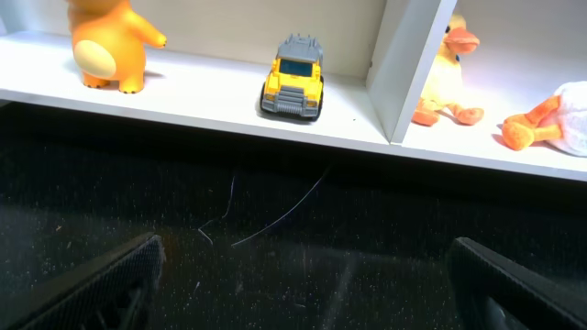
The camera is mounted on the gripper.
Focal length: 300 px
<question>Where in the image can you see a yellow toy truck?</question>
<answer>(293,77)</answer>
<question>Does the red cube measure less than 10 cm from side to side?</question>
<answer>I'd need a view that shows the red cube, and this one doesn't.</answer>
